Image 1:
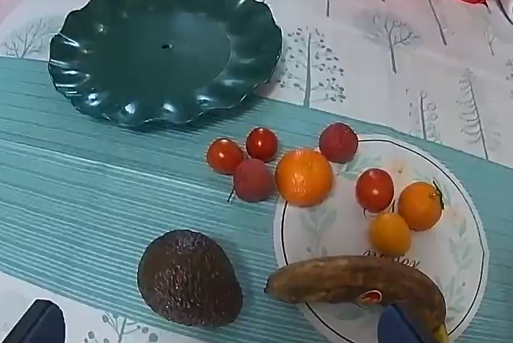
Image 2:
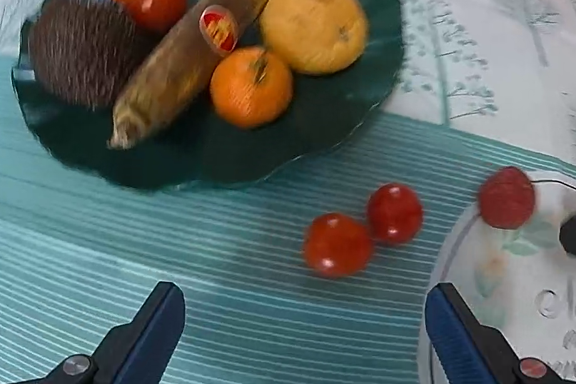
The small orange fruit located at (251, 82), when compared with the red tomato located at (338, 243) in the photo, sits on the left.
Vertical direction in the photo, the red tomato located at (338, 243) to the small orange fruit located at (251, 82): up.
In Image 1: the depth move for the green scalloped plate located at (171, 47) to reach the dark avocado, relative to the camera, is closer
